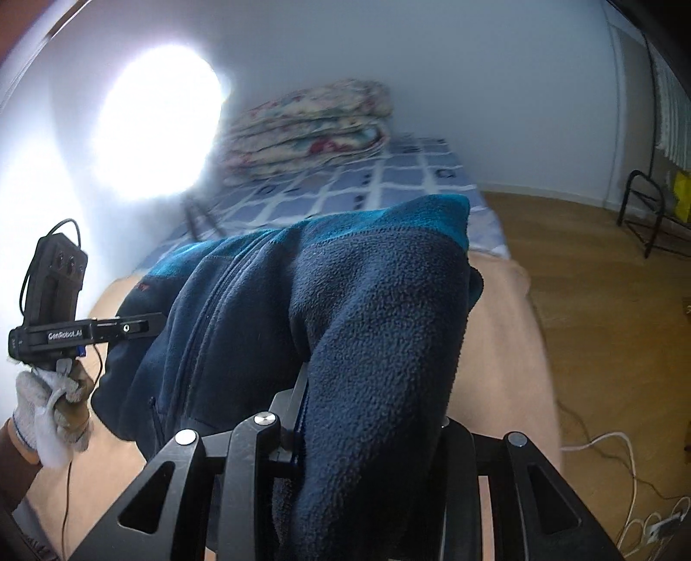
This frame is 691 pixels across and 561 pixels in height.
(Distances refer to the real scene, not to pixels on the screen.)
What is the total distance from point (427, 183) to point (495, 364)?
0.553 metres

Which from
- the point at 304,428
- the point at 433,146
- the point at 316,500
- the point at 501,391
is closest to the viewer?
the point at 316,500

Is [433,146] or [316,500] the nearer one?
[316,500]

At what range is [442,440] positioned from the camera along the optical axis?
6.6 cm

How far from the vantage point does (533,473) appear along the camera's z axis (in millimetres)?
47

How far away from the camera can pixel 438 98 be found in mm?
963

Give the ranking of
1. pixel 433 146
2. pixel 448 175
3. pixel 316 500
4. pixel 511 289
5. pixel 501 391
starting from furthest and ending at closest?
pixel 433 146, pixel 448 175, pixel 511 289, pixel 501 391, pixel 316 500

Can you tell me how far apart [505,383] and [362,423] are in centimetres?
23.6

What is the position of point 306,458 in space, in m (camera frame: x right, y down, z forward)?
(-0.013, 0.046, 0.066)

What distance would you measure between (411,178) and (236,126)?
696mm

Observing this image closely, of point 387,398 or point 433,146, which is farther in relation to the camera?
point 433,146

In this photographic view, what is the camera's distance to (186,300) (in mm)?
145

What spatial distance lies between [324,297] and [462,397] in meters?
0.204

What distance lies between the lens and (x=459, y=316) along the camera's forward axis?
0.076 metres

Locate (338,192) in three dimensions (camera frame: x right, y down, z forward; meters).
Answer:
(-0.033, -0.294, 0.672)

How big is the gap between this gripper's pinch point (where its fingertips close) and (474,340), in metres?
0.201

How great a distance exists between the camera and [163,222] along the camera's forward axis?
0.748 meters

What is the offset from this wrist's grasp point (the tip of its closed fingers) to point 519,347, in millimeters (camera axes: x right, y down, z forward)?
(192, 17, 125)

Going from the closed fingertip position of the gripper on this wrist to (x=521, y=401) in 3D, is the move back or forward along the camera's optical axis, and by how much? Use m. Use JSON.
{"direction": "forward", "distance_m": 0.079}

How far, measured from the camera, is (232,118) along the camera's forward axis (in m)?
0.778

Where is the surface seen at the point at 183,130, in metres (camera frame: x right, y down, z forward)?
(-0.342, -0.348, 0.375)

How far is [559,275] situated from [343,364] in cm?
98.1

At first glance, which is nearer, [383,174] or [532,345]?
[532,345]

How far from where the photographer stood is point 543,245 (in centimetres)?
83.7

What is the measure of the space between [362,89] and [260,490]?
38.11 inches

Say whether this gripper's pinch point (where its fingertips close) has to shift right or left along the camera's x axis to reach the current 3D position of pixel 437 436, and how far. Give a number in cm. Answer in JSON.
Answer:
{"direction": "right", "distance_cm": 2.3}

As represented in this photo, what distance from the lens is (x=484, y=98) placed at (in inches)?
35.16
